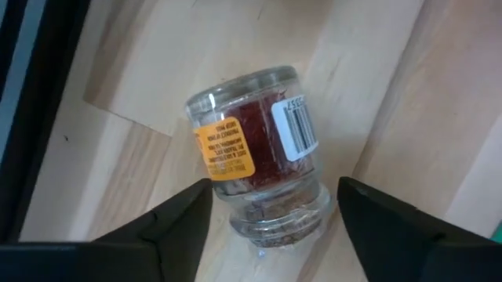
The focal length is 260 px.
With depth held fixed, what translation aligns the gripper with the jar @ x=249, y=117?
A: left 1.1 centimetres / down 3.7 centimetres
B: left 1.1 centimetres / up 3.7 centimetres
B
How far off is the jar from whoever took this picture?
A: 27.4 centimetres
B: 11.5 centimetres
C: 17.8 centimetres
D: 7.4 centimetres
D
